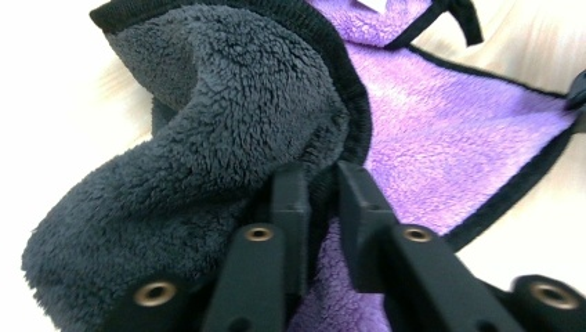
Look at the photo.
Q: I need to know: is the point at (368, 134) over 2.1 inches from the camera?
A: Yes.
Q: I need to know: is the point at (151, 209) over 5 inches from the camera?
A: No.
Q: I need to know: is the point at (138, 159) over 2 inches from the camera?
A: Yes.
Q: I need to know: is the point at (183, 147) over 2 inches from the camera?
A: Yes.
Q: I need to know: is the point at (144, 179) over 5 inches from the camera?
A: No.
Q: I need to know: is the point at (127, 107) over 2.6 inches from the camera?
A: Yes.
